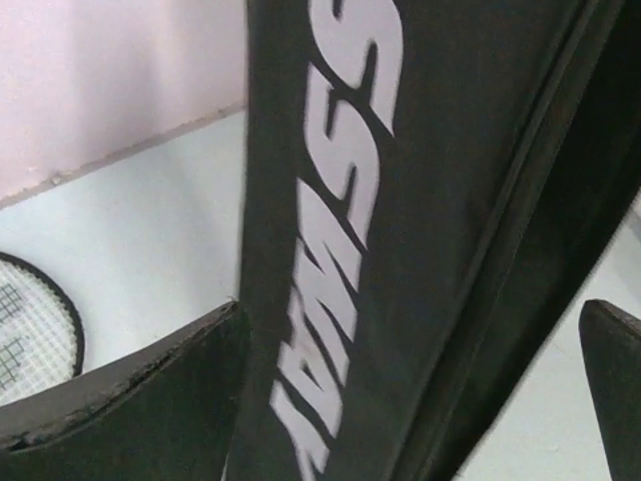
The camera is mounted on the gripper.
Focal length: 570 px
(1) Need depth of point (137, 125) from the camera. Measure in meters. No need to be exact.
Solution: It's 0.64 m away.
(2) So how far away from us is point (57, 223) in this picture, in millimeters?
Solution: Looks like 589 mm.
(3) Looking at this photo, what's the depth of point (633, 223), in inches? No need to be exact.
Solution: I'd estimate 20 in.
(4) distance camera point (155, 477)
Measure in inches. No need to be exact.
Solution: Estimated at 4 in.
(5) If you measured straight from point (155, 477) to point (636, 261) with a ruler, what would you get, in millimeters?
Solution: That's roughly 485 mm.
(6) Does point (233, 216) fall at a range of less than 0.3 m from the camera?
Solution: no
